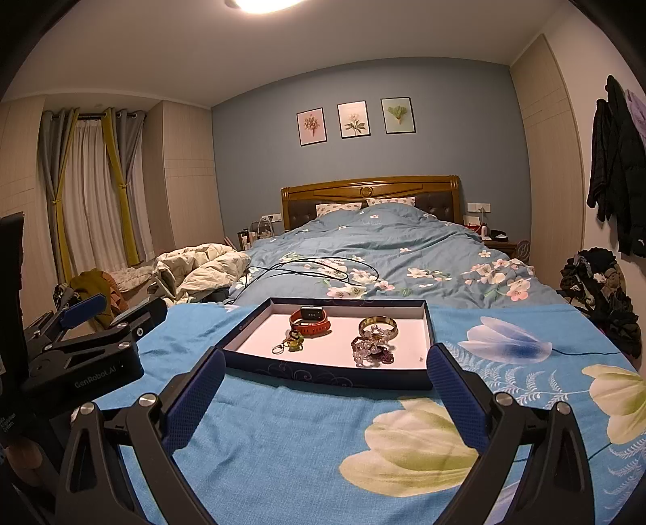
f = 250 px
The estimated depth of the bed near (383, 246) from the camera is 50.4 inches.
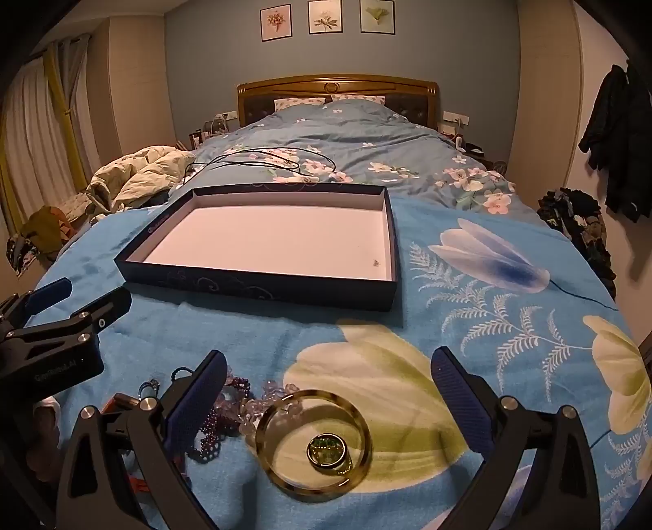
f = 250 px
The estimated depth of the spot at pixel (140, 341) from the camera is 6.7 inches.
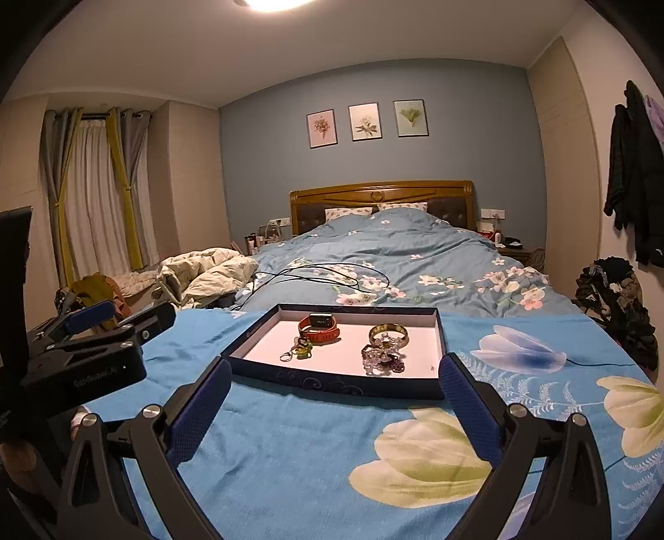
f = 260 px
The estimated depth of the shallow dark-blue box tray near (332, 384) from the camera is 11.2 inches.
